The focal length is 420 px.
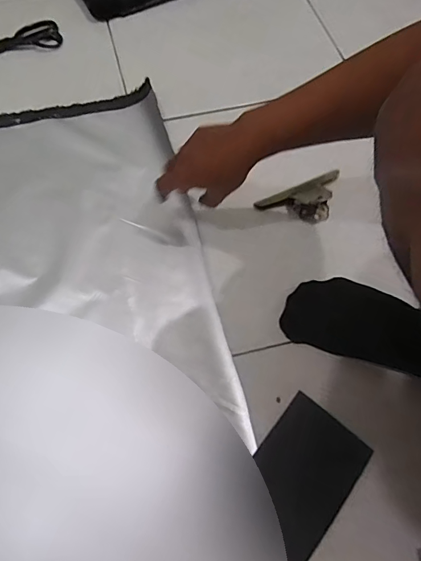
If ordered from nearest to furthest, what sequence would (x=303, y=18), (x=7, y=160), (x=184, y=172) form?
(x=184, y=172)
(x=7, y=160)
(x=303, y=18)

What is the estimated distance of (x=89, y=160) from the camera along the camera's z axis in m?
0.638

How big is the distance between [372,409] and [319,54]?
64.6 centimetres

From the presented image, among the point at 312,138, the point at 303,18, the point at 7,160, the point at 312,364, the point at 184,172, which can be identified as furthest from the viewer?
the point at 303,18

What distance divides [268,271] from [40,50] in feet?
1.882

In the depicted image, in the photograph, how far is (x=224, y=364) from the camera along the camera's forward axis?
1.763 ft

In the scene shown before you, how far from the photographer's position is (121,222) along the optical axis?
0.597 meters

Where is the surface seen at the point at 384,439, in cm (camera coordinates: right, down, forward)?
(19.2, 17.5, 51.0)

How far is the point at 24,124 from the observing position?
25.27 inches

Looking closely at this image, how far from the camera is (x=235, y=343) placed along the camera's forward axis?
546mm

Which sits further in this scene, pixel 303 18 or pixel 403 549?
pixel 303 18

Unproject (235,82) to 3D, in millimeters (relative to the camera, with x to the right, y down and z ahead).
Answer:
(45, -384, 791)

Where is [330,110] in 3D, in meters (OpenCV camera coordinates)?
(0.114, -0.167, 0.413)

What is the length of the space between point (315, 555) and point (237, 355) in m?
0.217

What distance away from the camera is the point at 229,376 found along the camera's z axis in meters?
0.533

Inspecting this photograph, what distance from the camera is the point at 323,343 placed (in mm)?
549

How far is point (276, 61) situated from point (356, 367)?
588 mm

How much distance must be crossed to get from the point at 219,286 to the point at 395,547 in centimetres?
33.4

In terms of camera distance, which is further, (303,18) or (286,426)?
(303,18)

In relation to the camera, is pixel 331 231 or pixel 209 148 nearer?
pixel 209 148

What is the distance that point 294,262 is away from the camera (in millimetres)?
596

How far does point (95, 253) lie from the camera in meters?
0.575

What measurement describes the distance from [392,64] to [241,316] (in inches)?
12.71
